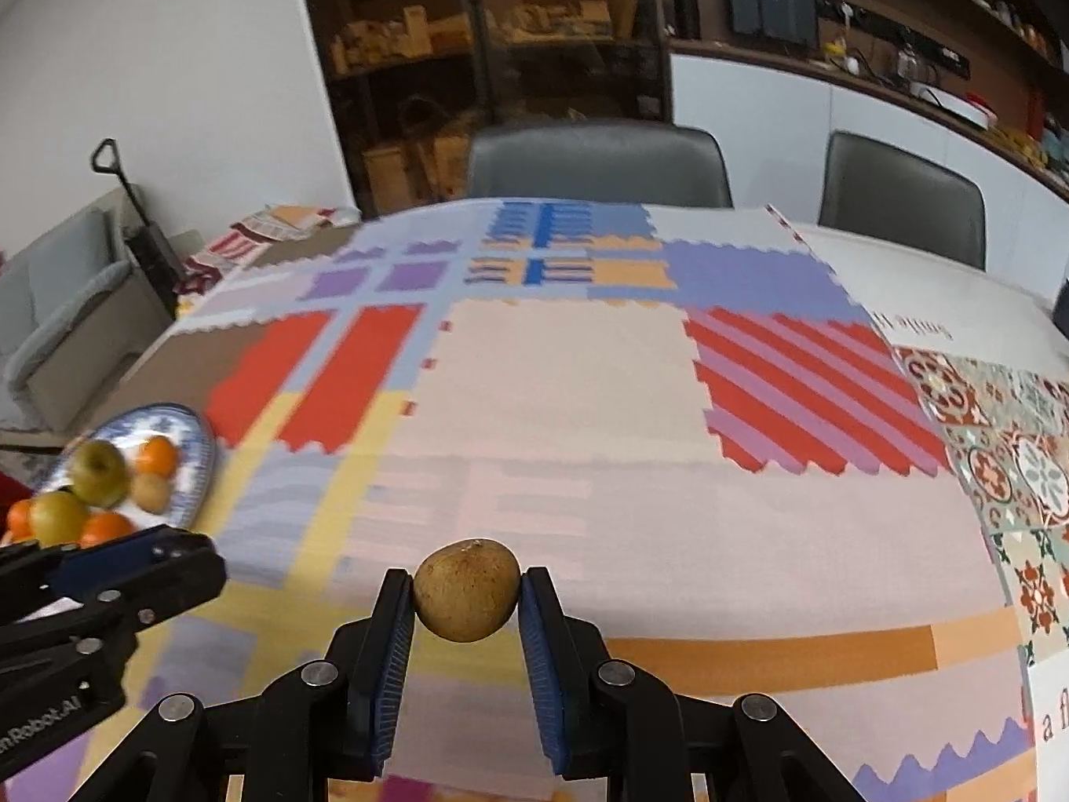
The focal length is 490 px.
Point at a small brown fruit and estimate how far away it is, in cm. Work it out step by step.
Position in the image: (467, 599)
Edges: (413, 591), (519, 591)
Span in pixels = 519 - 413 = 106 px
Physical span: about 2.5 cm
Distance from the camera = focal length * physical span / span in pixels = 490 * 2.5 / 106 = 11.6 cm
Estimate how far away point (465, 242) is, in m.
0.499
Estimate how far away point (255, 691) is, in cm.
18.7
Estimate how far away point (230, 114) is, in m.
1.259
